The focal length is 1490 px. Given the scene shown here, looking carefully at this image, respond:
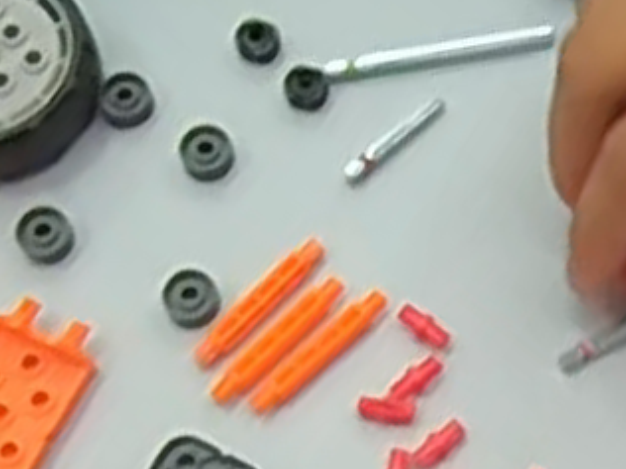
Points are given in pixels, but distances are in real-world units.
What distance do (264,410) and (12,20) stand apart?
0.110 metres

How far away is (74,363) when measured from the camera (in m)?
0.332

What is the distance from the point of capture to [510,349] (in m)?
0.328

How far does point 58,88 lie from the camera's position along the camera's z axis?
347 mm

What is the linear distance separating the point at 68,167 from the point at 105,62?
28 mm

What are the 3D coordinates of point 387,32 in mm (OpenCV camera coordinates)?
(18, -49, 360)

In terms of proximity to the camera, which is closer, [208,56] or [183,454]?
[183,454]

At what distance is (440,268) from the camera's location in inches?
13.32

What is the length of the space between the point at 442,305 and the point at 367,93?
0.184ft

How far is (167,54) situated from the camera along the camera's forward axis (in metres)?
0.363

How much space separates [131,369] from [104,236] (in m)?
0.034

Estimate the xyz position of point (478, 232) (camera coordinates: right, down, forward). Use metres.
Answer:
(0.038, 0.000, 0.341)

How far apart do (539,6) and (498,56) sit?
18 millimetres

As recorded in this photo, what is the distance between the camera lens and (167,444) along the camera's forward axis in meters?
0.322

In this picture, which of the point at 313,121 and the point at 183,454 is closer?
the point at 183,454

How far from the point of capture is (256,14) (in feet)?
1.199

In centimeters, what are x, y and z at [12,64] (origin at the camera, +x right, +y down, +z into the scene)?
(-6.9, -3.9, 35.0)

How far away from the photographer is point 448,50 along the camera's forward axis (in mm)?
356

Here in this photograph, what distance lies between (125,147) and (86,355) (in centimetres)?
5.3

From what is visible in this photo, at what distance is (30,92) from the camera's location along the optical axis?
1.136 ft
